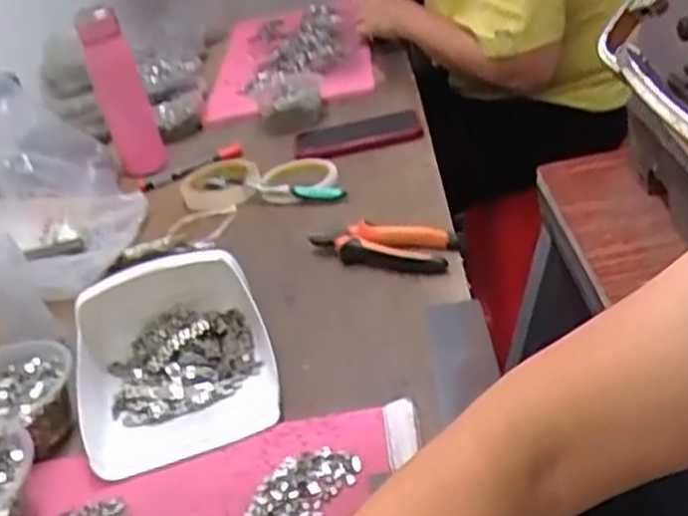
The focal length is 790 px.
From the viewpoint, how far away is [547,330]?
0.97 meters

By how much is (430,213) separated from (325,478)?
379 millimetres

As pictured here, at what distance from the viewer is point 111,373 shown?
2.224 ft

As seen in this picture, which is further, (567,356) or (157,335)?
(157,335)

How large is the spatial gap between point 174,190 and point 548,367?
72.7 centimetres

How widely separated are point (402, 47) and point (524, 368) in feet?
3.35

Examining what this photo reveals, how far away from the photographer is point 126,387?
0.62 meters

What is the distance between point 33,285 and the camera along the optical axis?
2.552ft

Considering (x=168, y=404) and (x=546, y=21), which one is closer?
(x=168, y=404)

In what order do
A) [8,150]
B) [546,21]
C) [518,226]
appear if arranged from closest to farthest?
[8,150]
[546,21]
[518,226]

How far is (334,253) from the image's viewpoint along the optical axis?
79.2 cm

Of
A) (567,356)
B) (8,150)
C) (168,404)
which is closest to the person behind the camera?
(567,356)

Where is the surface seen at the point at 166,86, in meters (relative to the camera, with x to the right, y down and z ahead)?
(-0.293, -0.284, 1.303)

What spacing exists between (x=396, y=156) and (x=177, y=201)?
0.991ft

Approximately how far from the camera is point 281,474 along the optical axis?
20.86 inches

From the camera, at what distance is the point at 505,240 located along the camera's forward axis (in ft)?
4.64

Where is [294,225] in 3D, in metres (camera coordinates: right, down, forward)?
(-0.055, -0.035, 0.865)

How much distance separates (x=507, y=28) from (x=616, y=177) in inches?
14.28

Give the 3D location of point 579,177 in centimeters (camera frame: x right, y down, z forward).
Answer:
(26.9, -9.1, 90.6)

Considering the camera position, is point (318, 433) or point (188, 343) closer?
point (318, 433)

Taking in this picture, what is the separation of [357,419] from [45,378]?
0.26 meters

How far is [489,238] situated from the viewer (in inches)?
55.27

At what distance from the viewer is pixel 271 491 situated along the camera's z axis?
0.52 meters
